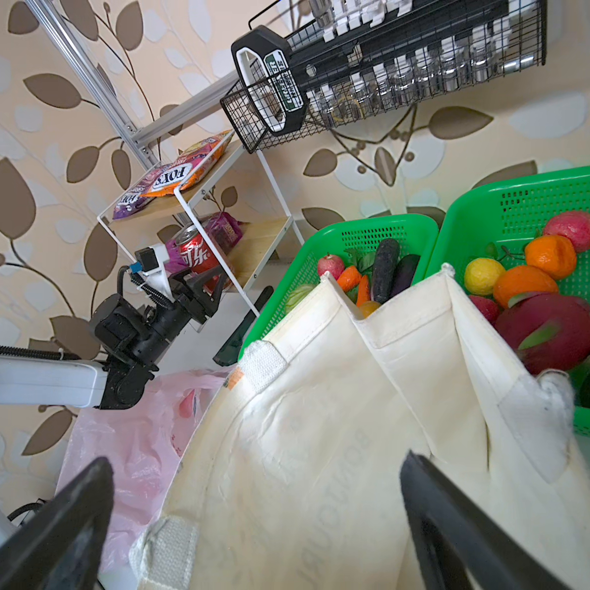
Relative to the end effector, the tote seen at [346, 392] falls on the right.
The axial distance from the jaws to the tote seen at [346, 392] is 0.190 m.
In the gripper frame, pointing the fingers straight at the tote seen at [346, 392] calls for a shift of 0.092 m right and 0.151 m down.
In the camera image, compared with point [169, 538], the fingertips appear higher.
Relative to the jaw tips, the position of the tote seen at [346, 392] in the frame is higher.
